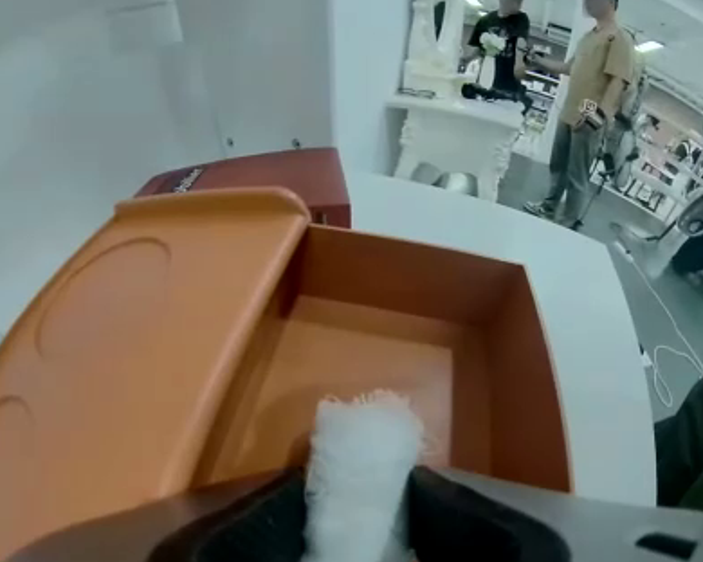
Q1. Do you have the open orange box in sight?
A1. yes

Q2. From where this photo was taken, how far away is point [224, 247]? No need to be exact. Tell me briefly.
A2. Its depth is about 5 inches.

